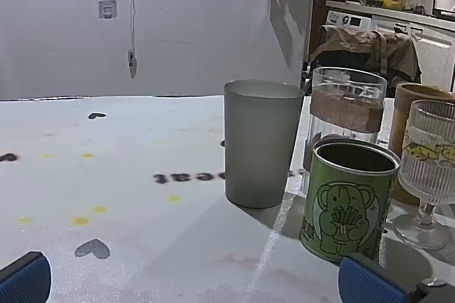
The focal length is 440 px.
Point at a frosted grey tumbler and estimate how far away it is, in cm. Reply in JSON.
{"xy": [262, 111], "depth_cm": 37.2}
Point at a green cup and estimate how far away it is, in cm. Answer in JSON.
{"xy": [353, 175], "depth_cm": 30.4}
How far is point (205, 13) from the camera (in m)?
1.312
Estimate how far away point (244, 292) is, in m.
0.297
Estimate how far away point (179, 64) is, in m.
1.359
